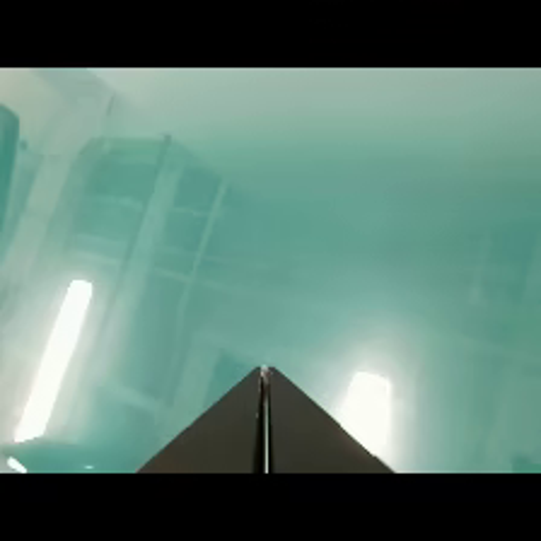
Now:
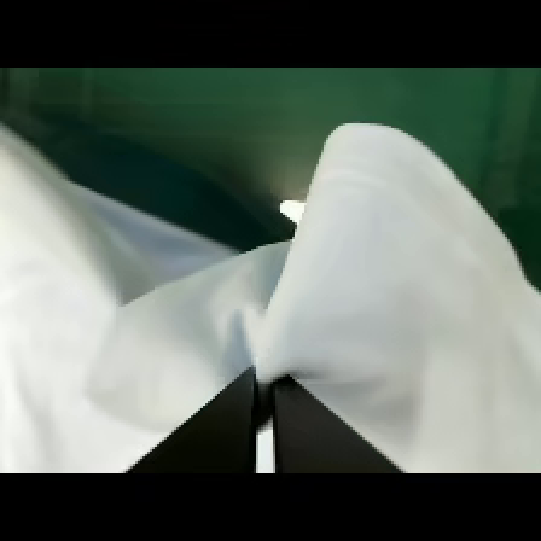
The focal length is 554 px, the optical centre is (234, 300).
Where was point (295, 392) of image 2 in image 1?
on the gripper
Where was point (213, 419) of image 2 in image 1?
on the gripper
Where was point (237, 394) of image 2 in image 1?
on the gripper
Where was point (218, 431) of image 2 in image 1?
on the gripper
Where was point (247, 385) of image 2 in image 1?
on the gripper
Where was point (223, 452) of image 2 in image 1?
on the gripper
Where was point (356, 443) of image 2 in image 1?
on the gripper
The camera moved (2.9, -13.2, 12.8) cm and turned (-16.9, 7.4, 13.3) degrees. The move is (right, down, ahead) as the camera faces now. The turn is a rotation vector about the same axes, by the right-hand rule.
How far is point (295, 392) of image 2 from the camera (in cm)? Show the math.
Same point in image 1: it moves with the camera, so can't triangulate
Depth ≈ 14.2 cm
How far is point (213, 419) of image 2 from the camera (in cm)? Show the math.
Same point in image 1: it moves with the camera, so can't triangulate
Depth ≈ 12.7 cm
